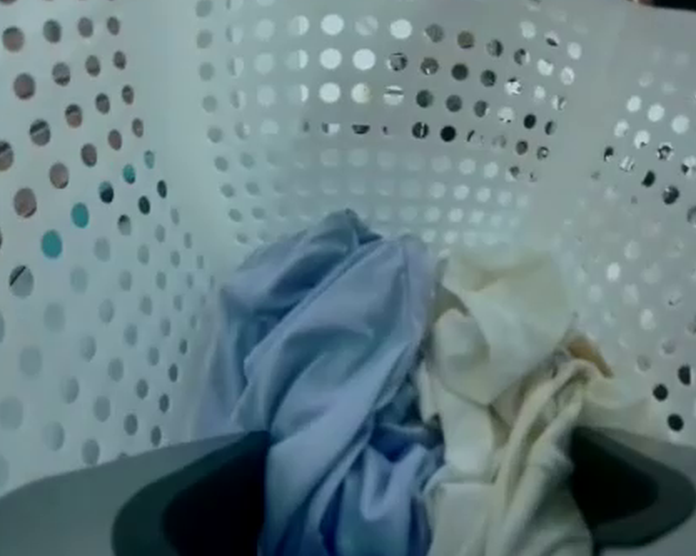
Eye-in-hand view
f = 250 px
I want to know how far the point at (373, 339) is from the point at (242, 448). Use inches. Just the number. 2.2
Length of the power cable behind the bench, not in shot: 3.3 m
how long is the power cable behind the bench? The power cable behind the bench is 3.3 m long.
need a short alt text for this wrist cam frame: Blue and cream fabric bunched up in a white perforated basket, with dark gripper jaws at the bottom edge.
What distance is there between the blue garment @ (326, 381) and the point at (373, 329), in inches? Just the number. 1.0
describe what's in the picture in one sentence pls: A gripper is reaching into a white plastic basket with round holes, where a crumpled light blue cloth lies next to a cream one.
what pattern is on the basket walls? rows of round holes
